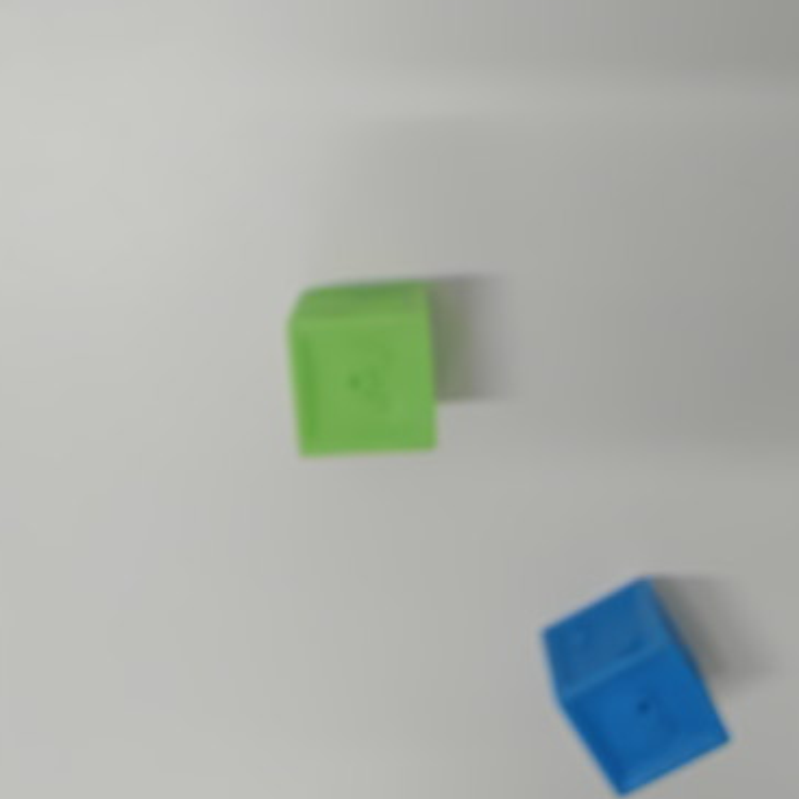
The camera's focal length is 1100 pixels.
In this image, the depth of the white counter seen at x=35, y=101 is roughly 18 inches.
From the image, the width of the blue cube seen at x=634, y=686 is estimated at 2 inches.
For the green cube seen at x=364, y=366, the width is 2 inches.
The blue cube seen at x=634, y=686 lies at roughly 18 inches from the camera.
